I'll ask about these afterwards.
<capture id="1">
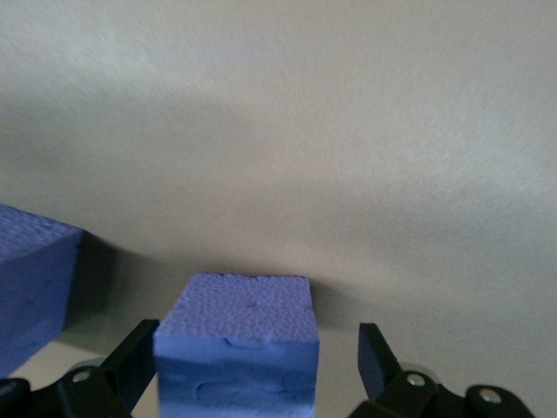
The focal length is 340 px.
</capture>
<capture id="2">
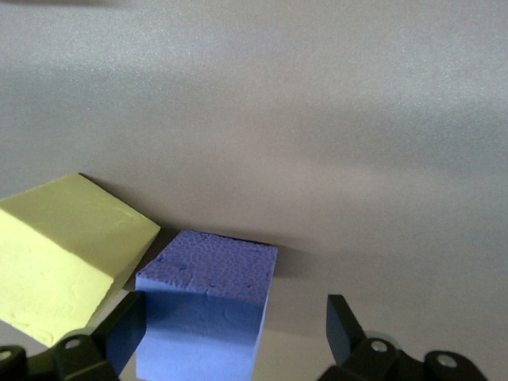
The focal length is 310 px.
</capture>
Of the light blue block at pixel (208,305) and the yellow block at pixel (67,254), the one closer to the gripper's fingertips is the light blue block.
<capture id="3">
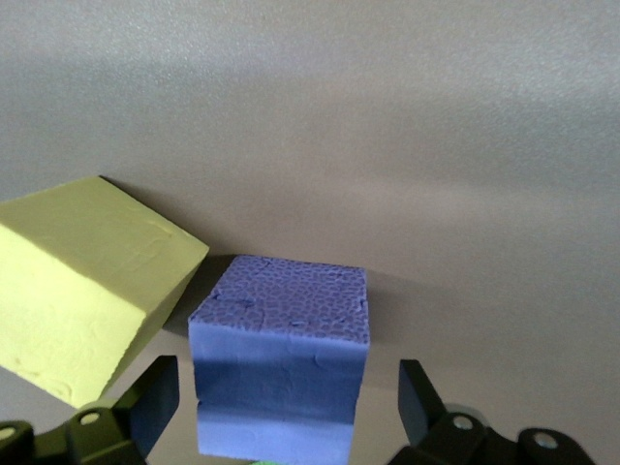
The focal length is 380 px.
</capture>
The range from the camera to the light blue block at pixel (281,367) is 5.0 inches.
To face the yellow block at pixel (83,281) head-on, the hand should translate 2.6 inches to the left and 2.0 inches up.
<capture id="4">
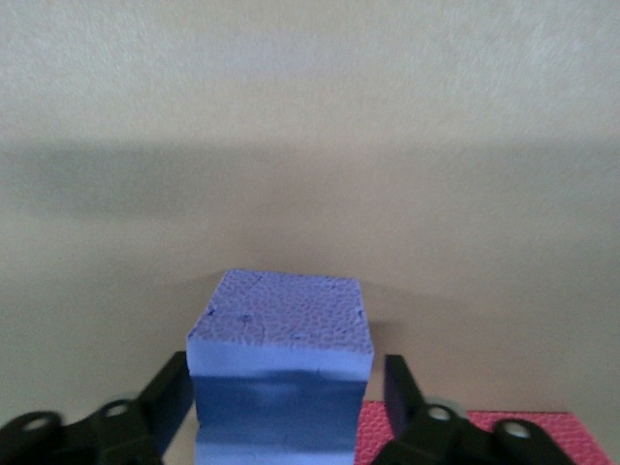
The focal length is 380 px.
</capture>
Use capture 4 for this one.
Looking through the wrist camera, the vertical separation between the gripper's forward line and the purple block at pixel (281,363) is 1.0 inches up.
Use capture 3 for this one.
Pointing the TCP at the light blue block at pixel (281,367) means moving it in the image up.
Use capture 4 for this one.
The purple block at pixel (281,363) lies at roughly 4.7 inches from the camera.
